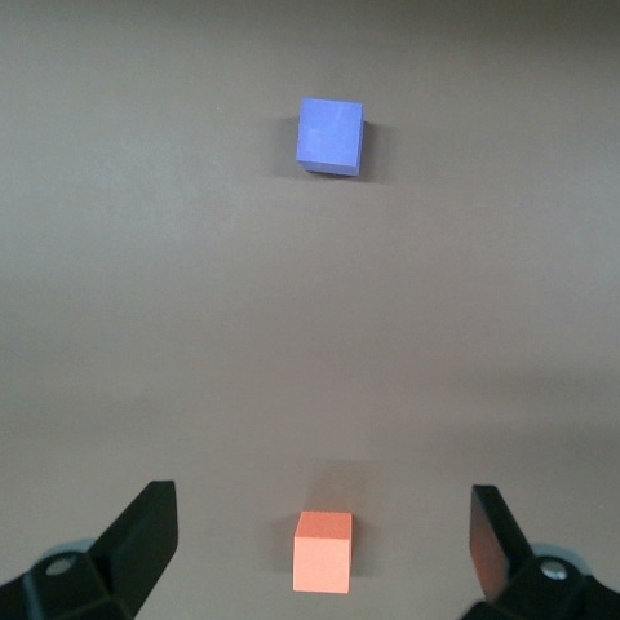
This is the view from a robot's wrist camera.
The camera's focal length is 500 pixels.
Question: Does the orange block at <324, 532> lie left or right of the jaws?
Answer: left

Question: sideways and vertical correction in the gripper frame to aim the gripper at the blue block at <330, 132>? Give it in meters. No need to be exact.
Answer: left: 0.02, up: 0.20

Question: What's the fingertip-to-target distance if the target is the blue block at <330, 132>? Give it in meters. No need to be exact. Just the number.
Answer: 0.40

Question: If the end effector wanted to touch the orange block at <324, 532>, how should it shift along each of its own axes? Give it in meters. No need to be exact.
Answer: left: 0.03, down: 0.23, forward: 0.36

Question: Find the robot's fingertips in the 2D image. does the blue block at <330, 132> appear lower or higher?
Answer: higher

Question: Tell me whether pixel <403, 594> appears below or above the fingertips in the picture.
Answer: below

